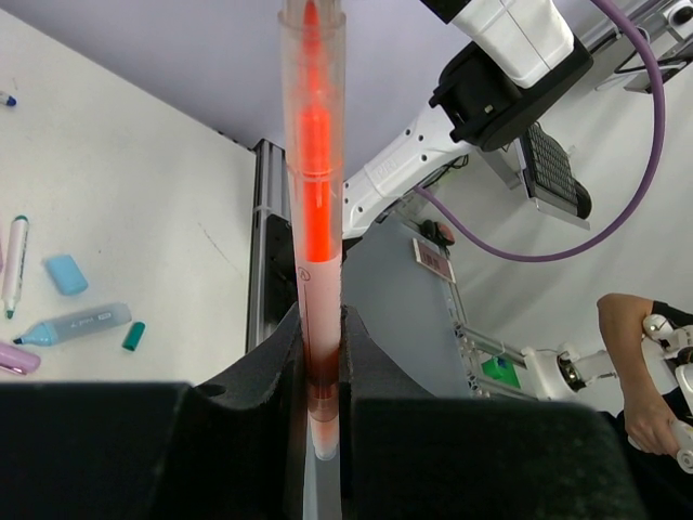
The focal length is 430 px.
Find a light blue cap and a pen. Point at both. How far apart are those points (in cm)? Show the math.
Light blue cap: at (70, 282), depth ≈ 42.4 cm
Pen: at (20, 224), depth ≈ 42.2 cm
Offset across the image ≈ 7.7 cm
Depth offset = 42.4 − 42.2 = 0.2 cm
Total distance = √(offset across the image² + depth offset²) = √(7.7² + 0.2²) = 7.7 cm
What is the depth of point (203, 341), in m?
0.506
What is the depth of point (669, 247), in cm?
140.8
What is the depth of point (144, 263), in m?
0.505
